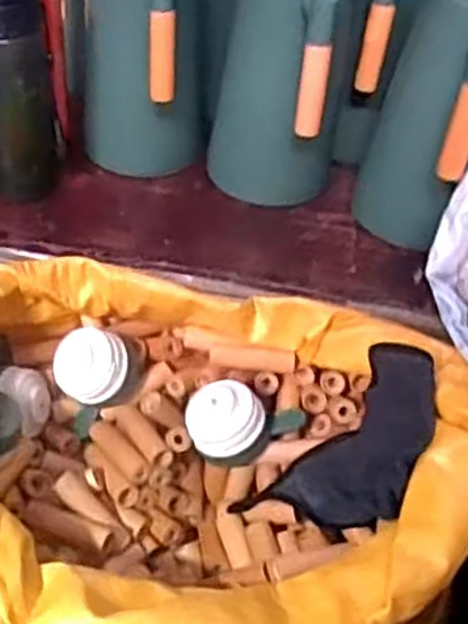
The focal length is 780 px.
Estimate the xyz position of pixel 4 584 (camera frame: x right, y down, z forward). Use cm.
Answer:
(-15.6, 18.5, 50.9)

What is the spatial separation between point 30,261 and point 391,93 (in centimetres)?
38.4

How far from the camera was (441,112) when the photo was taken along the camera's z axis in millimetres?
724

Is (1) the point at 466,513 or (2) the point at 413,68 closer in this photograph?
(1) the point at 466,513

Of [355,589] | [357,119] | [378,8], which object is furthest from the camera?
[357,119]

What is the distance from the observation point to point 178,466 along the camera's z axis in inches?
28.43

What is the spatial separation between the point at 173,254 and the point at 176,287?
0.057 m

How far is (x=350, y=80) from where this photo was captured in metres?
0.827

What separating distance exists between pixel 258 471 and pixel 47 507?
199 mm

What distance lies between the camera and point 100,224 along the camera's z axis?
0.783m

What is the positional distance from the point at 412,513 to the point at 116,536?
0.244m

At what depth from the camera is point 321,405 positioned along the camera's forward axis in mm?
732

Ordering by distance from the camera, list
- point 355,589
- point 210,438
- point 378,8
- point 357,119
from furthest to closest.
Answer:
point 357,119 → point 378,8 → point 210,438 → point 355,589

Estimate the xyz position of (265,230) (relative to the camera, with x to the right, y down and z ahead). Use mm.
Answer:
(32, -83, 803)

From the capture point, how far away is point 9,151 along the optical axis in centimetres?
75.3

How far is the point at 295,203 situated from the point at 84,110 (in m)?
0.252

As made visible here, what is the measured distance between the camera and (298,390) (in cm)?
74.7

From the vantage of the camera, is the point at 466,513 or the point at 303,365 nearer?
the point at 466,513

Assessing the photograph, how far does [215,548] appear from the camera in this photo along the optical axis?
0.674 m

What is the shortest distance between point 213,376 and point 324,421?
11.3 cm

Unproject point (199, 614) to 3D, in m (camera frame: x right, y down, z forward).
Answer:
(-0.023, 0.203, 0.511)

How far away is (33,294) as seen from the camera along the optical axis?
707mm

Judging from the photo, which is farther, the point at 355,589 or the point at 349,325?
the point at 349,325
